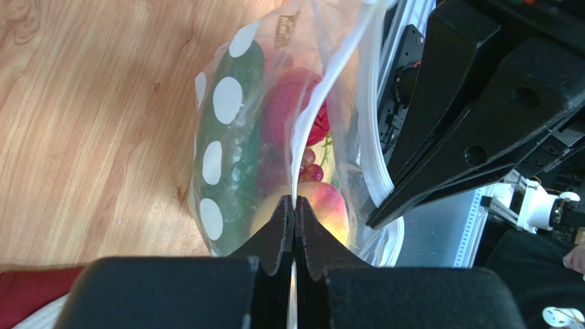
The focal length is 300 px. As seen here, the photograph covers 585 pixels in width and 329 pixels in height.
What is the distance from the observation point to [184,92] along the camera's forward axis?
0.298m

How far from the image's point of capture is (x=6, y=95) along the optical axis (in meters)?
0.222

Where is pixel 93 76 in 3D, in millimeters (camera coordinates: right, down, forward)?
(-174, -77, 251)

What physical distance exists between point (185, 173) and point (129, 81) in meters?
0.102

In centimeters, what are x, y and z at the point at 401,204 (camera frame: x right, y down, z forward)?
(5.4, 1.9, 15.3)

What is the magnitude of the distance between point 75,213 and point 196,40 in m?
0.196

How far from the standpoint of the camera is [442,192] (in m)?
0.171

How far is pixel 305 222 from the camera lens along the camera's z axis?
108 millimetres

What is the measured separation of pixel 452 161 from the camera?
0.414 ft

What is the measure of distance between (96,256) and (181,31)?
0.749 feet

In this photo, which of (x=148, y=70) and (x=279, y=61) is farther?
(x=148, y=70)

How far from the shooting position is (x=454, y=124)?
11.7cm

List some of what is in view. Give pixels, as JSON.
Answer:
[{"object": "zipper", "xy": [322, 82]}]

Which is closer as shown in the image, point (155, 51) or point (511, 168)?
point (511, 168)

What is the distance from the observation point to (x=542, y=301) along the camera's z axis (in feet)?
2.396

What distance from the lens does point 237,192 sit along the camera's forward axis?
0.157 meters

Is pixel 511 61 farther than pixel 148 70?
No

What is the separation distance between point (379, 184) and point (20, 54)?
0.913 ft
